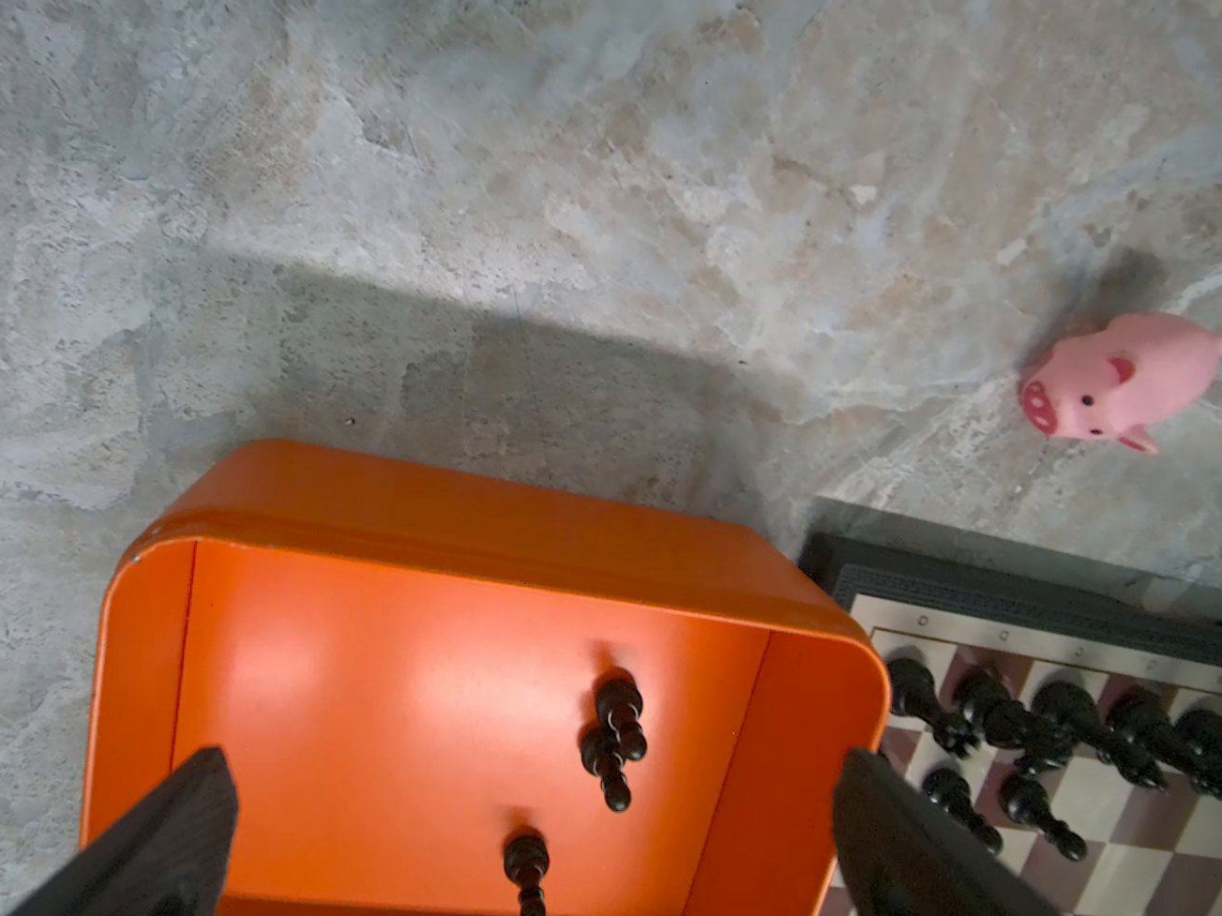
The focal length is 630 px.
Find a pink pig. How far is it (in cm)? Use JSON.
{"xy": [1110, 382], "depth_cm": 18.4}
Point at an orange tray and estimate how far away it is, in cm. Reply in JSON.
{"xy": [367, 621], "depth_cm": 19.5}
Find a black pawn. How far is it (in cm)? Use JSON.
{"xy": [1023, 796], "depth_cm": 21.9}
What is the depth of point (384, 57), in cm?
16.5
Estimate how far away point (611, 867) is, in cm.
22.7
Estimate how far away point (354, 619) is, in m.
0.194
